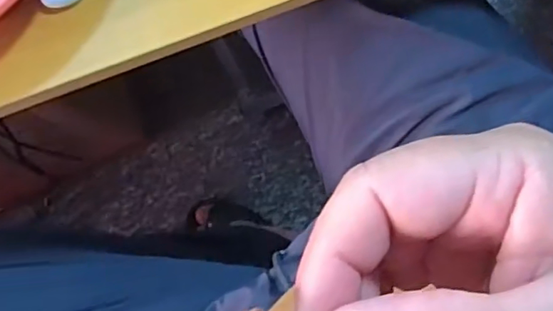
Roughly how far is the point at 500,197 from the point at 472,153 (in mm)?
11

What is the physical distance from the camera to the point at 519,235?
11.1 centimetres

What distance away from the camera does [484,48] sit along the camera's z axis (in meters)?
0.30

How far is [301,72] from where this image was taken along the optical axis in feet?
1.21

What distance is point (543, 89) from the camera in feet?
0.94

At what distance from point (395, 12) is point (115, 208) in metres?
0.64

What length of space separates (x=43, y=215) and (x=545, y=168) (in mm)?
831

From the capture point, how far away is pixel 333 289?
11.6 centimetres

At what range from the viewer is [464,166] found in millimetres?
112

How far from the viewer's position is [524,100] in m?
0.29

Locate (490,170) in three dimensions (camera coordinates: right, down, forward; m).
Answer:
(0.047, 0.004, 0.112)

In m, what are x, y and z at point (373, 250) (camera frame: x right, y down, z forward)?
(0.022, 0.021, 0.119)

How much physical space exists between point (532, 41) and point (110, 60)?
2.346 ft

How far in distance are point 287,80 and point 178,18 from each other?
0.381 ft

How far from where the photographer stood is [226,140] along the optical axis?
0.85 meters

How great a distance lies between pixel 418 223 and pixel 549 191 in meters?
0.03

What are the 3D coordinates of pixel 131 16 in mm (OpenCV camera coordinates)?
(-75, -74, 293)

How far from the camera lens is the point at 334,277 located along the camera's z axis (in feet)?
0.38
